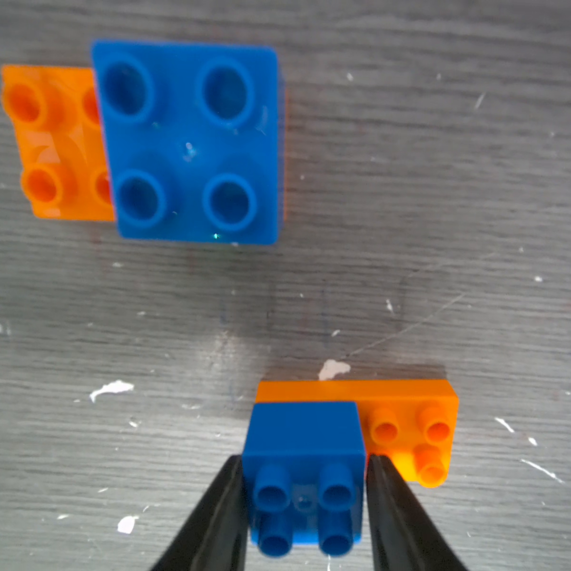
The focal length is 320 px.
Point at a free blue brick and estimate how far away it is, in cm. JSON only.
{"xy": [304, 453], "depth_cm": 8.2}
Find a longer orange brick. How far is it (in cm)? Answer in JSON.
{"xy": [47, 96], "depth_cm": 6.8}
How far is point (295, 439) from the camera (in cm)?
8.5
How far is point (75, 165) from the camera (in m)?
0.075
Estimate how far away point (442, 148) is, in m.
0.083
